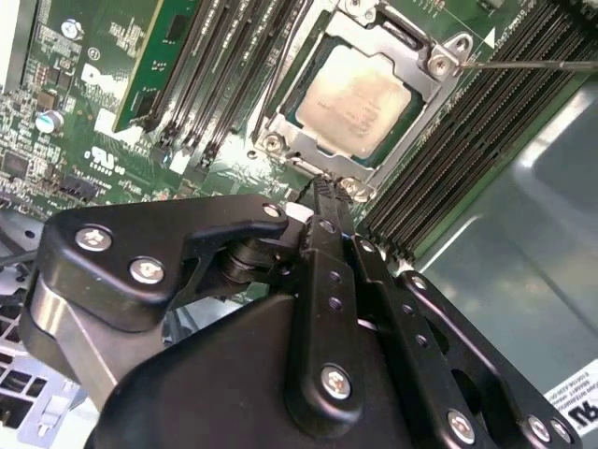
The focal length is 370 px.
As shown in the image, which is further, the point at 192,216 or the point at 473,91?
the point at 473,91

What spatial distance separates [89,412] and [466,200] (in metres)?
0.215

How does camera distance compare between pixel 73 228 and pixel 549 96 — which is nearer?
pixel 73 228

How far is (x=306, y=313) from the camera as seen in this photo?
0.250 ft

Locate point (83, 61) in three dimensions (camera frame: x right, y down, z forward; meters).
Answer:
(-0.095, -0.072, 0.163)

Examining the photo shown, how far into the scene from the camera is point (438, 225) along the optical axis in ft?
0.697

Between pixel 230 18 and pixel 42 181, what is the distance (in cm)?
12.8

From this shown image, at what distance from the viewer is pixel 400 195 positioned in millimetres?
201

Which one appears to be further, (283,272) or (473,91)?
(473,91)

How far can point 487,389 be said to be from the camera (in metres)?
0.091

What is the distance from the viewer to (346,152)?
18.2 cm

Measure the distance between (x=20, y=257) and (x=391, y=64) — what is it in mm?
213

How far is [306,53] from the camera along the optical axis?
0.161 metres

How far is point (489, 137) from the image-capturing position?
185 mm

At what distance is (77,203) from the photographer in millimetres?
200

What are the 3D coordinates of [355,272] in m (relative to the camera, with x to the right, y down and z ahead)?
(0.018, 0.015, 0.113)

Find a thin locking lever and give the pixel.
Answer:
[529, 65]

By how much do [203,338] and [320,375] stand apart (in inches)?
0.88

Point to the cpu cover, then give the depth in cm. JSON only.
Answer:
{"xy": [308, 161], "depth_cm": 18.5}
